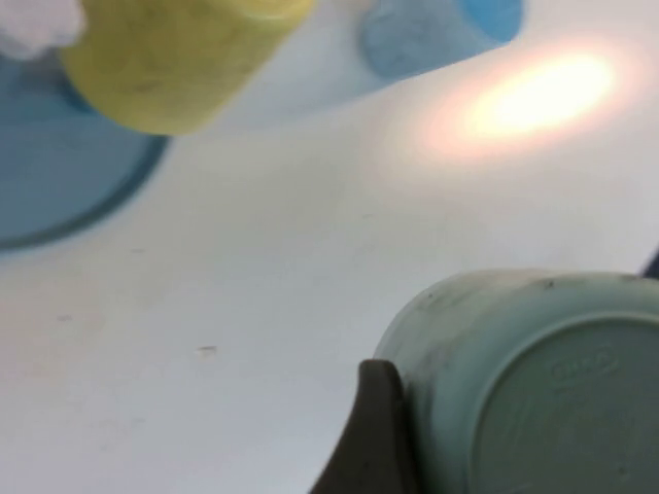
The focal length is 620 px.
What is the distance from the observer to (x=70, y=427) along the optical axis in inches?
11.13

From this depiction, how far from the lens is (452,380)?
93 millimetres

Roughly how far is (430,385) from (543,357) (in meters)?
0.02

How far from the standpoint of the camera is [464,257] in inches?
18.21

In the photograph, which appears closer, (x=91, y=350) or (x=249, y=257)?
(x=91, y=350)

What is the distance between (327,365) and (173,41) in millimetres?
217

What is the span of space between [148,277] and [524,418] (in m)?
0.26

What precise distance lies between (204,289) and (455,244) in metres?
0.21

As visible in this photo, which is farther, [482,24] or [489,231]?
[489,231]

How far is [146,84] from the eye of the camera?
9.40 inches

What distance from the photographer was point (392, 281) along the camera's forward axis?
415 millimetres

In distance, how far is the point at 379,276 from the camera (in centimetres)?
40.9

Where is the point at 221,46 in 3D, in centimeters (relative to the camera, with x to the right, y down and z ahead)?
(-3.6, -7.2, 21.6)

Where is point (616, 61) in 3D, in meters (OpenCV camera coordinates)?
(0.296, -0.199, 0.641)

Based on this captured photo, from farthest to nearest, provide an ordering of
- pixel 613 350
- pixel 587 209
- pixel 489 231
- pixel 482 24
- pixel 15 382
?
pixel 587 209
pixel 489 231
pixel 482 24
pixel 15 382
pixel 613 350

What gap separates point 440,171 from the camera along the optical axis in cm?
45.8

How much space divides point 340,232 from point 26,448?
21.0 centimetres

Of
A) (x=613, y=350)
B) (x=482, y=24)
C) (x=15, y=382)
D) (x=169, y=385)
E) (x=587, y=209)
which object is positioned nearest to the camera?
(x=613, y=350)

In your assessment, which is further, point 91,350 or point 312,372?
point 312,372

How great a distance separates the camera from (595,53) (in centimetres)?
61.6

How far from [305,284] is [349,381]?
0.219 ft

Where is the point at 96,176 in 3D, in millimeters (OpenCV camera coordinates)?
(-111, -38, 301)

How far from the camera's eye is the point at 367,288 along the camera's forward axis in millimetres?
401
